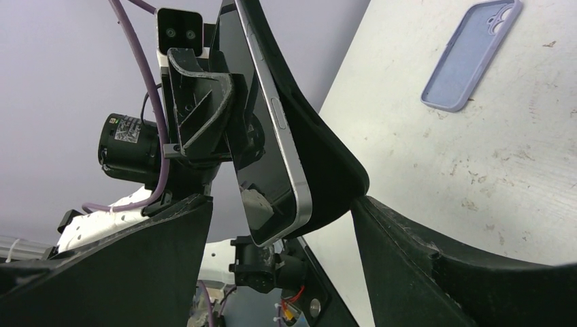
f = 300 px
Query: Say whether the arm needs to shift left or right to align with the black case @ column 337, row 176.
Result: right
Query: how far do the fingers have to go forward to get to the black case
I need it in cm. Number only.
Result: 0.6
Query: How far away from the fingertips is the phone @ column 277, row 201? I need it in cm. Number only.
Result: 0.6
